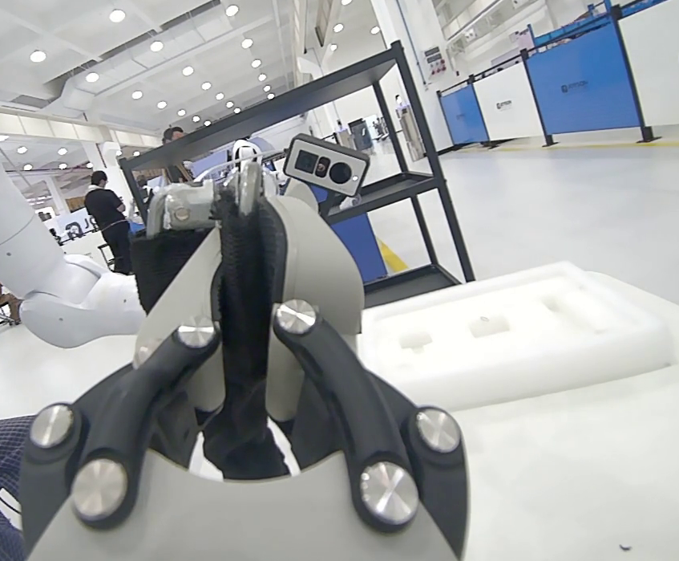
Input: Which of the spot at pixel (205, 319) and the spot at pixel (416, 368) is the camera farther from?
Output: I think the spot at pixel (416, 368).
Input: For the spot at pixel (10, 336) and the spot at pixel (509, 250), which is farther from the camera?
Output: Farther: the spot at pixel (10, 336)
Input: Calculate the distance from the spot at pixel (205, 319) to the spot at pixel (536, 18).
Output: About 763 centimetres, straight-line.
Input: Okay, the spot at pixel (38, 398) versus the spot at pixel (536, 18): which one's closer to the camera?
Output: The spot at pixel (38, 398), I think.
